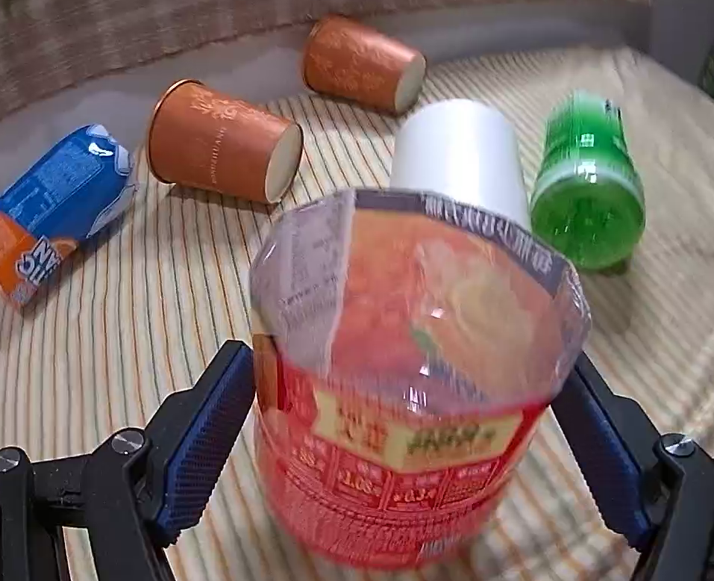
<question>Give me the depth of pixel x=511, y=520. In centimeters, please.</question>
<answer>16.2</answer>
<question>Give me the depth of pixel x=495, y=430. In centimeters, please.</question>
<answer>8.4</answer>
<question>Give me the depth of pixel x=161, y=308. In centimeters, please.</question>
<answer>23.7</answer>
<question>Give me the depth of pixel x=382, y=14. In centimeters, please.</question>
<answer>35.1</answer>
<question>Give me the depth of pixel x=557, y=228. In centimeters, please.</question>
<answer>22.3</answer>
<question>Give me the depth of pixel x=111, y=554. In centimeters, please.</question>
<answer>5.4</answer>
